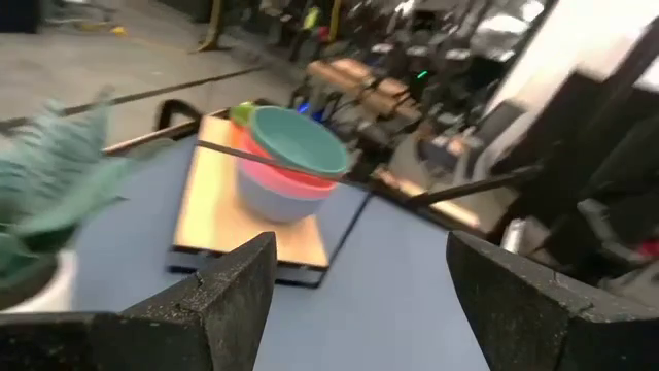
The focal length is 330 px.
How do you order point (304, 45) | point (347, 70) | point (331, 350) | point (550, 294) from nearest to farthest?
point (550, 294), point (331, 350), point (347, 70), point (304, 45)

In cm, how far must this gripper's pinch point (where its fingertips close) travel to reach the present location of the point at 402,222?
66.6

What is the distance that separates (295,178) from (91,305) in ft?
0.797

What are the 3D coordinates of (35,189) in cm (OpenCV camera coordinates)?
(-20.6, 0.0, 22.8)

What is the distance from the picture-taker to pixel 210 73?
4.125 metres

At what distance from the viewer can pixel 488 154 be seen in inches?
94.39

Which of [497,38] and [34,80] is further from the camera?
[497,38]

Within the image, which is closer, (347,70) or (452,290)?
(452,290)

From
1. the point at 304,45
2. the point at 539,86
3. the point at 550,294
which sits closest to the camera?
the point at 550,294

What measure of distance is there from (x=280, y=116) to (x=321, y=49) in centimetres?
442.9

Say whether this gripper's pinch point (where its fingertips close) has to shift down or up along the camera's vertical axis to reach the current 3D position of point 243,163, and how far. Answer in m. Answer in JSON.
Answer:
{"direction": "up", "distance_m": 0.050}

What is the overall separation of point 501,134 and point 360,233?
209.6cm

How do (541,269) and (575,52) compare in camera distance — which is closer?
(541,269)

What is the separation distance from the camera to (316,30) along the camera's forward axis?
456.3cm

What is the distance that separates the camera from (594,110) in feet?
2.588

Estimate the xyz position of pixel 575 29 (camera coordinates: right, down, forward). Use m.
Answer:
(1.873, -1.230, 2.544)

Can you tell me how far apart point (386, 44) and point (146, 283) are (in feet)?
1.990

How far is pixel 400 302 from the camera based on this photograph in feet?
1.695

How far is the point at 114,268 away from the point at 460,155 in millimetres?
2332

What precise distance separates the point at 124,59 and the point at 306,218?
12.807 feet

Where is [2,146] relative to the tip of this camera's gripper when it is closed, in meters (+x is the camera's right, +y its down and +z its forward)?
(-0.216, -0.045, 0.097)

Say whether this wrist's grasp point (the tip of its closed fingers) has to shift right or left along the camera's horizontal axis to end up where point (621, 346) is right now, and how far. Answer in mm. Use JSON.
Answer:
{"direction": "right", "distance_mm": 33}

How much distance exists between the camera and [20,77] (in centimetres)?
240.0

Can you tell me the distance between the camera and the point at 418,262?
0.637 meters

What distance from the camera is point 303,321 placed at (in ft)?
1.349

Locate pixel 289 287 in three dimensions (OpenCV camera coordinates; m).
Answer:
(-0.057, 0.132, 0.450)

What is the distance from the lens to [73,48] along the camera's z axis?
3.184m
